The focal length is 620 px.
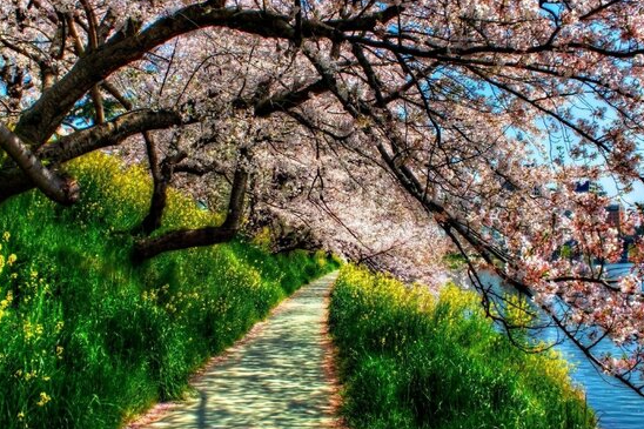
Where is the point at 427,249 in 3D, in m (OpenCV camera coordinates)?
(2.89, 0.97, 16.95)

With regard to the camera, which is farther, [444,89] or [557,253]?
[444,89]

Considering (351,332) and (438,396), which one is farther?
(351,332)

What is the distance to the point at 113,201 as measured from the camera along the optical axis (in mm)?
10406

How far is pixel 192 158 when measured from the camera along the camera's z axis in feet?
41.0

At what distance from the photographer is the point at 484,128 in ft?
30.3

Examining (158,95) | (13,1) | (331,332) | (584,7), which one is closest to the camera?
(584,7)

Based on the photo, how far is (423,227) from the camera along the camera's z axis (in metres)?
14.2

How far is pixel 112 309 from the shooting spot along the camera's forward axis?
733cm

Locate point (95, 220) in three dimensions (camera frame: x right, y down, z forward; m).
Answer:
(-3.55, 0.09, 9.62)

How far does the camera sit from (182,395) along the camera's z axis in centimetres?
769

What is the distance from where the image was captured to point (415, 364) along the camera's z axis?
7.21 meters

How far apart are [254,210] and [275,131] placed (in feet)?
24.6

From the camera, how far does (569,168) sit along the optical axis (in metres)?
5.81

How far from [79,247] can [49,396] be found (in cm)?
341

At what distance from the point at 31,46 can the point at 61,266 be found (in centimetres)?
465

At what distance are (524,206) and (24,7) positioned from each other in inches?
386

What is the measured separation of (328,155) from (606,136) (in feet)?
25.8

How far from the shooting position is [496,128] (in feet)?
30.1

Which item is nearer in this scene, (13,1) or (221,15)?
(221,15)

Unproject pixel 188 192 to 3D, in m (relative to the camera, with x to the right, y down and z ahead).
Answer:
(-3.68, -0.61, 16.95)

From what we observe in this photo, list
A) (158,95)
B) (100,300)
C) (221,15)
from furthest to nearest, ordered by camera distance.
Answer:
(158,95) > (100,300) > (221,15)

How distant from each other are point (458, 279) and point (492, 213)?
38.9ft
